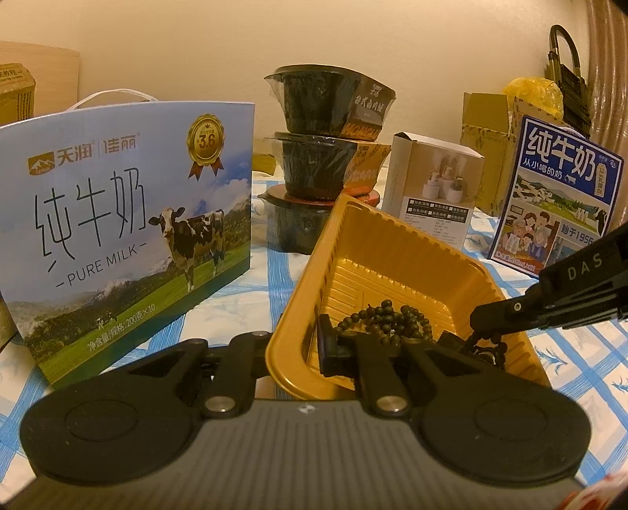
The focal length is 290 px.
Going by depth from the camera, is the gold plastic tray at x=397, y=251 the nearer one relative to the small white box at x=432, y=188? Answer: Yes
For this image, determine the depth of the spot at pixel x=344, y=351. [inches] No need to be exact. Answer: 4 inches
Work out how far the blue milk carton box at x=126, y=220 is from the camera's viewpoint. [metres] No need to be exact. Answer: 0.19 metres
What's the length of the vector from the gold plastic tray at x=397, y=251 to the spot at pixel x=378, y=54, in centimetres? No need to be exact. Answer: 106 centimetres
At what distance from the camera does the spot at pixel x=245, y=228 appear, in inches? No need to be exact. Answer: 13 inches
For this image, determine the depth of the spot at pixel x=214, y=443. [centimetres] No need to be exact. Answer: 5 centimetres
